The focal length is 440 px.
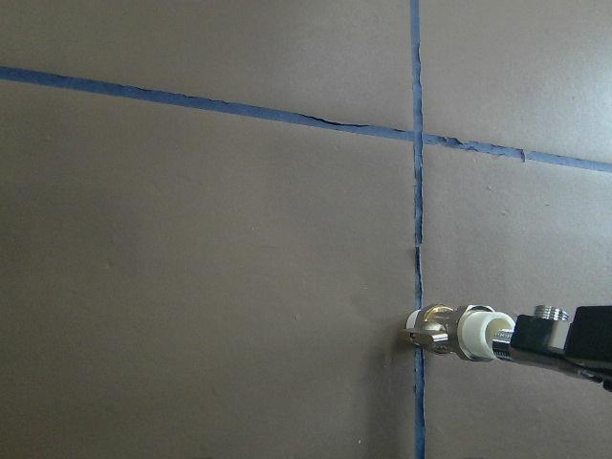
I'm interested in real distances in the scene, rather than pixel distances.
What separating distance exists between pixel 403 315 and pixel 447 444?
4.69 inches

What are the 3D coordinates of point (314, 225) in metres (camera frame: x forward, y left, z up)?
(0.380, -0.007, 0.006)

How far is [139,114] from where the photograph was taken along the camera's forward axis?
34.7 centimetres

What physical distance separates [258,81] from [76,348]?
0.253 m

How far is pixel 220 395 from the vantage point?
0.337 metres

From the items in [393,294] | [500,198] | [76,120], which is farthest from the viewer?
[500,198]

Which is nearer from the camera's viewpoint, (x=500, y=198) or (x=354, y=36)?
(x=354, y=36)

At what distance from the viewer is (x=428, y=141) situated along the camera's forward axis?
42.9cm

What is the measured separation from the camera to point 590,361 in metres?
0.230

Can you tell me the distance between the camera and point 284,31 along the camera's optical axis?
0.396 m

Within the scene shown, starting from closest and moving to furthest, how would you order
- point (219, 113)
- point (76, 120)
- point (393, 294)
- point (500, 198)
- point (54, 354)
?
point (54, 354) → point (76, 120) → point (219, 113) → point (393, 294) → point (500, 198)

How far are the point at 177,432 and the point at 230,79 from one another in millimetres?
281

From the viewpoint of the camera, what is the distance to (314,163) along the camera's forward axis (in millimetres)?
388

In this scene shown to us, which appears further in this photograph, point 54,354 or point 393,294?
point 393,294

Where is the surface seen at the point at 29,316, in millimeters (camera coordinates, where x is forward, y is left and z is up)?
(306, 191, -59)

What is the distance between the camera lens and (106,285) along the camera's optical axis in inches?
12.74

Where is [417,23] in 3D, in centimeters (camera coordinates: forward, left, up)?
(44.4, -11.1, 20.8)

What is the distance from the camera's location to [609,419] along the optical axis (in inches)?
17.74

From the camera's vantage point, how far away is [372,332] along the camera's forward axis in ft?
1.258

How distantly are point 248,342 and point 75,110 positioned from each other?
0.721 ft

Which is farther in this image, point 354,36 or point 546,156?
point 546,156

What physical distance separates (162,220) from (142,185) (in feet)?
0.101

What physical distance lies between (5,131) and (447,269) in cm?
37.6
